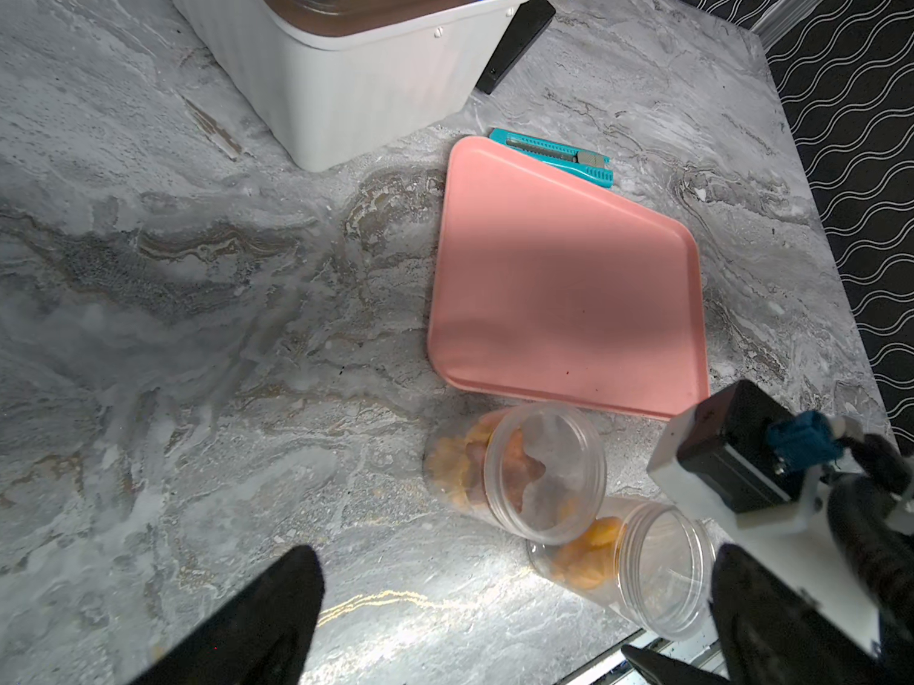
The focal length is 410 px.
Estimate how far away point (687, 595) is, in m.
0.23
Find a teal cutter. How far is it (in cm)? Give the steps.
Position in the image: (581, 162)
Endpoints: (503, 129), (613, 175)
Apparent size = sqrt((613 - 503)**2 + (175 - 129)**2) = 119 px
Real size ~ 12.6 cm
Depth = focal length * real size / apparent size = 410 * 12.6 / 119 = 43.4 cm
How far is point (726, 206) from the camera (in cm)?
55.6
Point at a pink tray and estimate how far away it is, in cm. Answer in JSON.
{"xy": [565, 308], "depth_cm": 38.2}
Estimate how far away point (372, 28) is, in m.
0.20
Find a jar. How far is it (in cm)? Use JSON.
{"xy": [516, 467], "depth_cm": 19.8}
